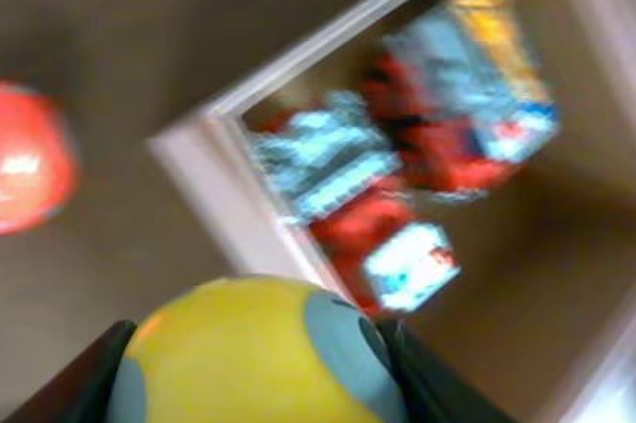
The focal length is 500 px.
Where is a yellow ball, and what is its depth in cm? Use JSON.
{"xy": [254, 365], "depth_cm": 7.0}
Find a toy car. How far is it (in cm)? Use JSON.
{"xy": [326, 159], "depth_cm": 20.9}
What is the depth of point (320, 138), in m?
0.208
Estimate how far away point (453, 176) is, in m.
0.262
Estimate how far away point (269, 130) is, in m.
0.211
